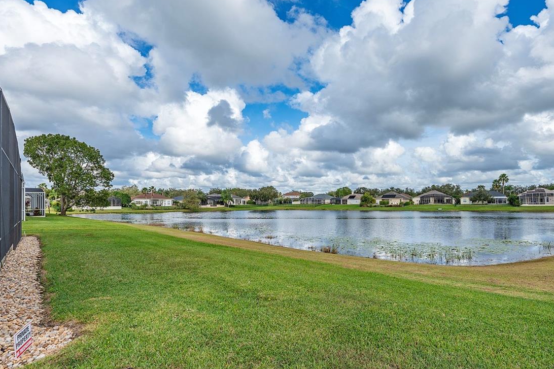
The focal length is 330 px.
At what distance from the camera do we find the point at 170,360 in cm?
383

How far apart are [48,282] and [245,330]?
5.74 m

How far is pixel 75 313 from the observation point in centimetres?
566

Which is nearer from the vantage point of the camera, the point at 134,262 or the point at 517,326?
the point at 517,326

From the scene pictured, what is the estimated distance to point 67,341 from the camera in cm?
456

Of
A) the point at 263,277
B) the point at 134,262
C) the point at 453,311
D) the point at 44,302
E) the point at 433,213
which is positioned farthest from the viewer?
the point at 433,213

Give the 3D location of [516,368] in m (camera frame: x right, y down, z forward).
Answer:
(2.67, 2.05, 3.22)

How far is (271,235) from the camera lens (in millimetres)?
32727

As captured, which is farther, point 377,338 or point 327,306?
point 327,306

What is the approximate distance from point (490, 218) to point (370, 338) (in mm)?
58111

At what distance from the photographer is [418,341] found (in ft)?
13.3

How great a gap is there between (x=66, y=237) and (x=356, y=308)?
15.8 meters

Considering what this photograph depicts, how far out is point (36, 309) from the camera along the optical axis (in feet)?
20.4

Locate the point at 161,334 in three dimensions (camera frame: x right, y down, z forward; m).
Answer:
(-1.47, 2.01, 4.57)

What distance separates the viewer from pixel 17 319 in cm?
574

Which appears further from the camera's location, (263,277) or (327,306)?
(263,277)

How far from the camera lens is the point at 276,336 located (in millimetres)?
4385

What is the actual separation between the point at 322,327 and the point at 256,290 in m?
2.39

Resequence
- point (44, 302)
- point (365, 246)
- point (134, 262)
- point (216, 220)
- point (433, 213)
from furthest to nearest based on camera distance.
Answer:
point (433, 213)
point (216, 220)
point (365, 246)
point (134, 262)
point (44, 302)

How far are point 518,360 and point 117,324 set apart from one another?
5302 mm

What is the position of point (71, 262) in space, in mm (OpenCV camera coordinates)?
(-5732, 2266, 10317)

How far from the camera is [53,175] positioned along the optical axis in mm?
42580

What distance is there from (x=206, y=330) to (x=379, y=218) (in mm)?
55773
